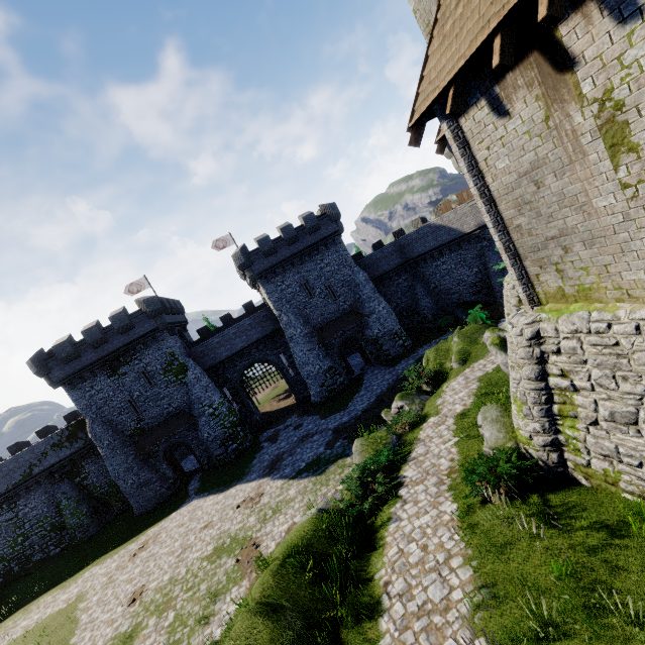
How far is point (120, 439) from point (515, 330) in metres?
33.5

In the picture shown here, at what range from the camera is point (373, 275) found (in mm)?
36535

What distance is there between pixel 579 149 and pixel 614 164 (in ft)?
2.03

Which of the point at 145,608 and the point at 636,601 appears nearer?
the point at 636,601

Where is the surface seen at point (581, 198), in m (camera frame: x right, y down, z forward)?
(4.94, -2.36, 6.15)

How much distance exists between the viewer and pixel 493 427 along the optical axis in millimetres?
10442

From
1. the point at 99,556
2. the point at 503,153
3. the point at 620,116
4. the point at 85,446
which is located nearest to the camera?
the point at 620,116

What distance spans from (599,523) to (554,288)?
17.5 feet

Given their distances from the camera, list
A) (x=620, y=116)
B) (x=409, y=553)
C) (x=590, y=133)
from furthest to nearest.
(x=409, y=553), (x=590, y=133), (x=620, y=116)

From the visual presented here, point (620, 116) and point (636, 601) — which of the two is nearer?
point (620, 116)

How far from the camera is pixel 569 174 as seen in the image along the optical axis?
6.12 metres

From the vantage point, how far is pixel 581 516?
7.45 meters

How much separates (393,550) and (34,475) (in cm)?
3748

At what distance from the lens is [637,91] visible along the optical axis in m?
4.74

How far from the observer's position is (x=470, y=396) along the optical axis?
1560 centimetres

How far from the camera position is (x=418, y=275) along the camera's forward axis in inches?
1444

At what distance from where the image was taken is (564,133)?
585cm

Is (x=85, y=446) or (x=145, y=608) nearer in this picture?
(x=145, y=608)

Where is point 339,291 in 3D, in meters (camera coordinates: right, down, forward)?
(1.79, -3.29, 34.04)

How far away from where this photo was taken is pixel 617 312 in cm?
650

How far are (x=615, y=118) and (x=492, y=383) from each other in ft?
42.2

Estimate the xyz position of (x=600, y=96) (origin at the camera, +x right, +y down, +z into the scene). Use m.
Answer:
(4.41, -3.60, 5.14)

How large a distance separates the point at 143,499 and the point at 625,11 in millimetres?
38221
